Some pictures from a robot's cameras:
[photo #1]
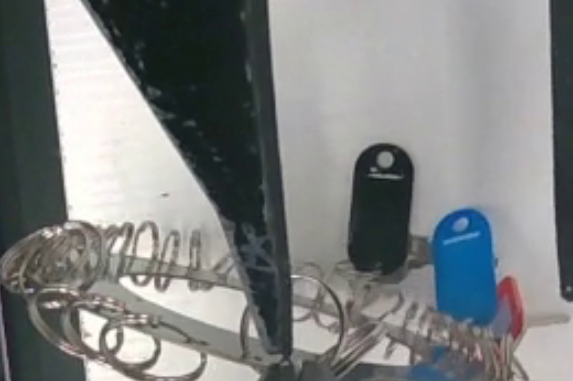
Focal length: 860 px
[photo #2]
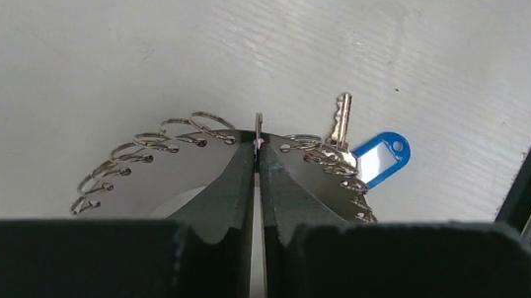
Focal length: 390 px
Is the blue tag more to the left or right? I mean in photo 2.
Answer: Right.
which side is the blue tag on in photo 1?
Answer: Right.
